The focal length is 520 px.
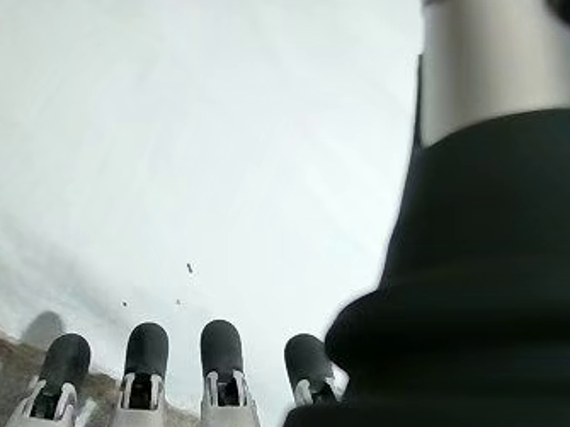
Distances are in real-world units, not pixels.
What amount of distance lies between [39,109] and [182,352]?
0.160m

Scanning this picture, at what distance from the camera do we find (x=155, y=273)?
0.269 meters

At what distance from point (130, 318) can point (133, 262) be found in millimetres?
29

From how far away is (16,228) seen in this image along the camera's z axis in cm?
24.8

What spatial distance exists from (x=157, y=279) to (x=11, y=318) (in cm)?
7.6

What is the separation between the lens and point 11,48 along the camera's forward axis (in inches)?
11.56

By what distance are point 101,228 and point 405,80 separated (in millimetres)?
447

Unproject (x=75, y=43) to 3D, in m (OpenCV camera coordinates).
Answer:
(-0.135, -0.111, 0.323)

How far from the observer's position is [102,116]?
303 mm

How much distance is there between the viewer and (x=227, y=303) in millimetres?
286

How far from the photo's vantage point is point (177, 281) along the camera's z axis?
0.274 m

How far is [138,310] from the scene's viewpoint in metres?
0.257

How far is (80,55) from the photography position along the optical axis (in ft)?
1.049

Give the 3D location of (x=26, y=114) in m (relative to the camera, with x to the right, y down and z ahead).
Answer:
(-0.145, -0.056, 0.275)

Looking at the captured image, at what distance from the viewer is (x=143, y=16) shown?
1.246 feet

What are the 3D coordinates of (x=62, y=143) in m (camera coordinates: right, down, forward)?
(-0.124, -0.039, 0.278)
